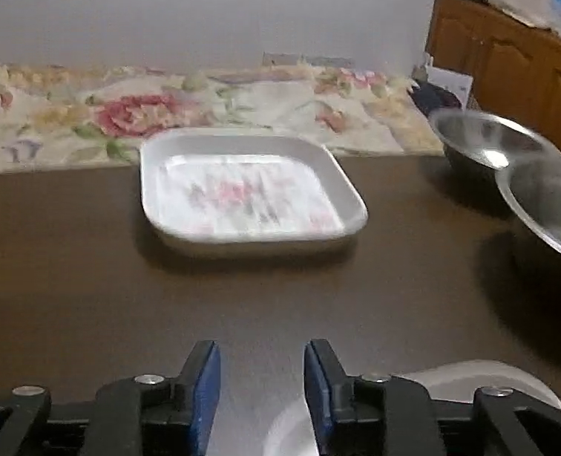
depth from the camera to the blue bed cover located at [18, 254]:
no blue bed cover visible
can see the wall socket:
no
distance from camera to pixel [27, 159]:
95.4 cm
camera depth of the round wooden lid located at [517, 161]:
not found
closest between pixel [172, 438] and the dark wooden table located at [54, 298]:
pixel [172, 438]
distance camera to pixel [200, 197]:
39.6 cm
